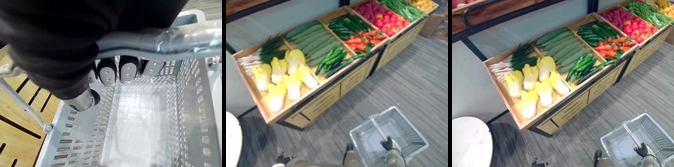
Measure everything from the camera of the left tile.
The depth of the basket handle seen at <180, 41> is 2 in.
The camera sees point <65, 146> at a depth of 8 in.
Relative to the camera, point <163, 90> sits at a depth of 13 in.
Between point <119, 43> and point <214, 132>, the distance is 6 in.
